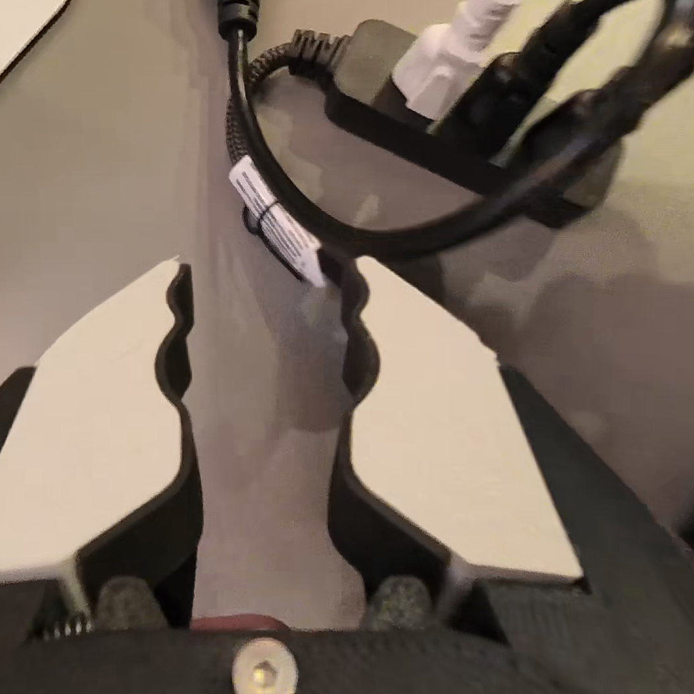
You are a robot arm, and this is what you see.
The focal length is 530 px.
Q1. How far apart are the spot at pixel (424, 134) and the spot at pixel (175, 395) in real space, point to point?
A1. approx. 0.161 meters

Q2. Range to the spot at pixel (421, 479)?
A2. approx. 0.076 meters

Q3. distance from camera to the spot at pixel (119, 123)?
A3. approx. 0.210 meters

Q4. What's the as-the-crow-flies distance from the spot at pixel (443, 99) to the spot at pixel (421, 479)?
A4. approx. 0.168 meters

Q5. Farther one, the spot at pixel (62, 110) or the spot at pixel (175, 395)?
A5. the spot at pixel (62, 110)

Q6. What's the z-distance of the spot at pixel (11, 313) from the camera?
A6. approx. 0.193 meters

